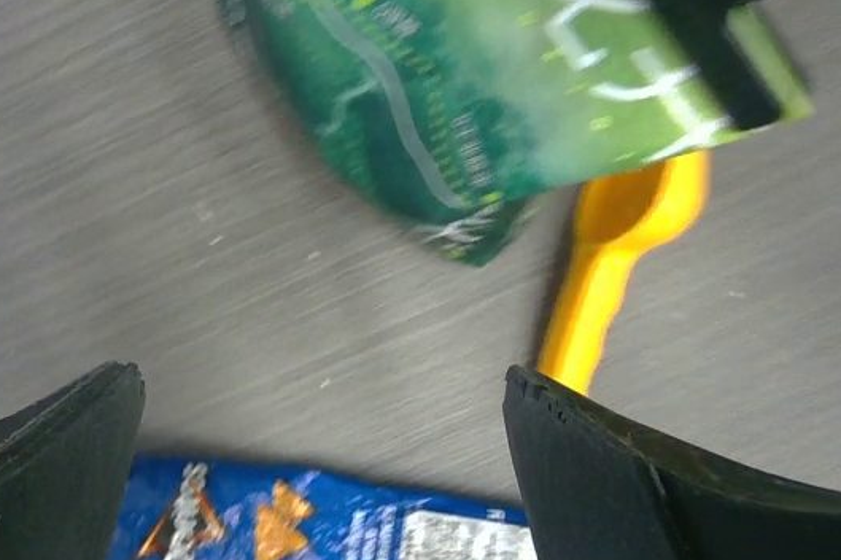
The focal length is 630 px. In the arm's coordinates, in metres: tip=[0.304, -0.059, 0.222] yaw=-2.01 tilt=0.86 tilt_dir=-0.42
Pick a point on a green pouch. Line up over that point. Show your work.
Green pouch: at (469, 64)
Spot straight below the gripper: (332, 324)
Error right in the image ≈ 0.050 m
Error up in the image ≈ 0.101 m
Image right, in the arm's axes = (cos(yaw), sin(yaw)) = (cos(-2.01), sin(-2.01)) = (-0.425, -0.905)
Image up, in the arm's axes = (-sin(yaw), cos(yaw)) = (0.905, -0.425)
Move = error right × image right + error up × image up = 0.050 × (-0.425, -0.905) + 0.101 × (0.905, -0.425) = (0.070, -0.088) m
New position = tip + move = (0.304, -0.059) + (0.070, -0.088) = (0.374, -0.147) m
Length of the move = √(0.070² + (-0.088)²) = 0.112 m
Lined up before moving (within 0.02 m)? 0.112 ≥ 0.02, so no
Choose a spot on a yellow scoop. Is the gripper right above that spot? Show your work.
Yellow scoop: at (631, 212)
Spot straight below the gripper: (332, 324)
Error right in the image ≈ 0.148 m
Error up in the image ≈ 0.059 m
Image right, in the arm's axes = (cos(yaw), sin(yaw)) = (cos(-2.01), sin(-2.01)) = (-0.425, -0.905)
Image up, in the arm's axes = (-sin(yaw), cos(yaw)) = (0.905, -0.425)
Move = error right × image right + error up × image up = 0.148 × (-0.425, -0.905) + 0.059 × (0.905, -0.425) = (-0.010, -0.159) m
New position = tip + move = (0.304, -0.059) + (-0.010, -0.159) = (0.294, -0.218) m
Length of the move = √((-0.010)² + (-0.159)²) = 0.159 m
Lined up (within 0.02 m)? 0.159 ≥ 0.02, so no
